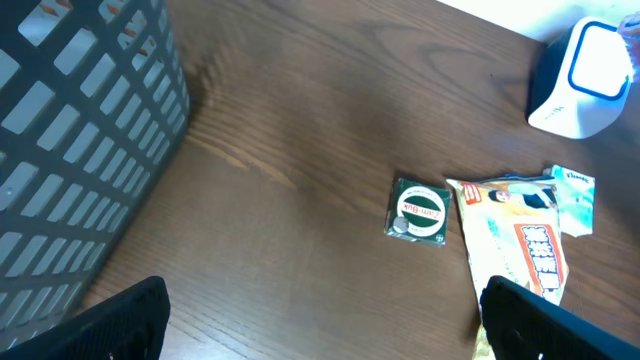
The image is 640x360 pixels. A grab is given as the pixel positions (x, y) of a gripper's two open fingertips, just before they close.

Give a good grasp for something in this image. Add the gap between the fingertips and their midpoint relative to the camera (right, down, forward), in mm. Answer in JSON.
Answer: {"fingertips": [[405, 176], [426, 251]], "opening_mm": 90, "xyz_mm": [108, 38, 377]}

